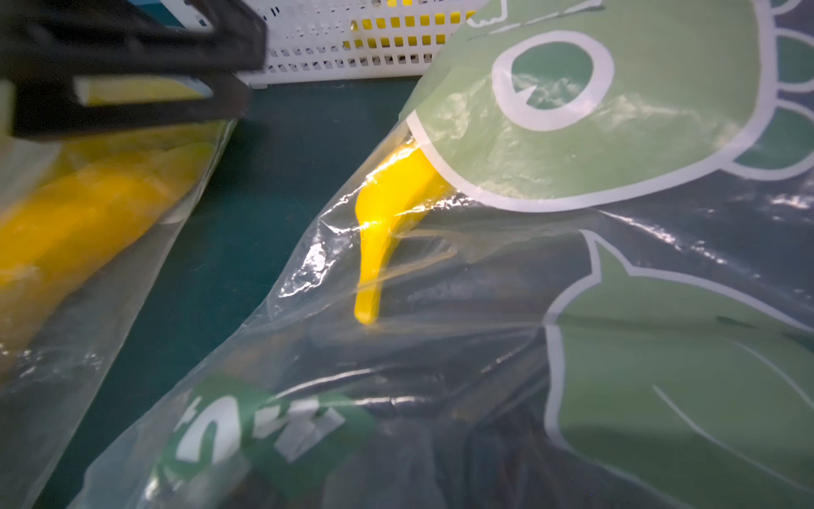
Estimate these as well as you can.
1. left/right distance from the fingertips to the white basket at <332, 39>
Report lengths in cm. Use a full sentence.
Relative to the jaws, the side-to-side position of the white basket at <332, 39> is 6.2 cm to the left.
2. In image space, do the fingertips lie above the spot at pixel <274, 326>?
No.
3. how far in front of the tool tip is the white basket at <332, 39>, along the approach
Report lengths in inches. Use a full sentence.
The forward offset of the white basket at <332, 39> from the gripper's fingertips along the tool axis is 8.3 in.
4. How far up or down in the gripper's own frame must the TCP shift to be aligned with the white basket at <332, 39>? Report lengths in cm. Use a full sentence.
The TCP, moving up or down in the gripper frame to center on the white basket at <332, 39>, needs to go 12.2 cm up.
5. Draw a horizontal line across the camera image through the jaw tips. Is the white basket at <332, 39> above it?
Yes.
